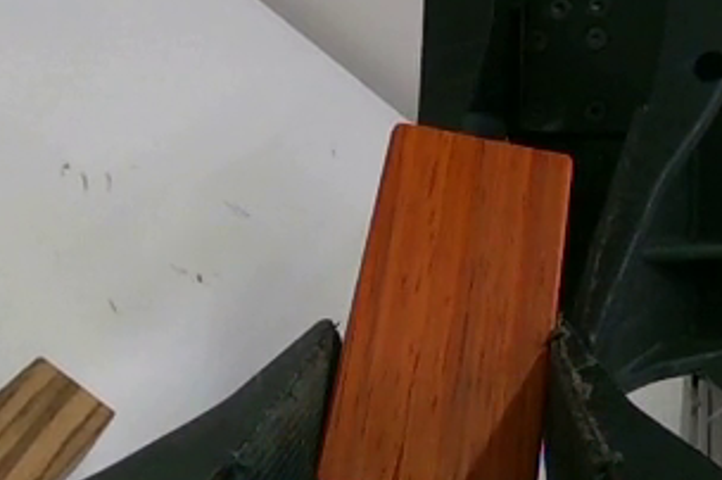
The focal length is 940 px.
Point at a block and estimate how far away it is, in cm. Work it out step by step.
Position in the image: (435, 421)
Opposite edges: (356, 302), (547, 337)
Size in pixels = sqrt((547 - 356)**2 + (337 - 302)**2) = 194 px
Physical size ~ 2.8 cm
Depth = focal length * physical size / size in pixels = 940 * 2.8 / 194 = 13.6 cm
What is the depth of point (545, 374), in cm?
13.4
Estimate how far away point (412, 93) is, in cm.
75.1
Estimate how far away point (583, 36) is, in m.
0.227
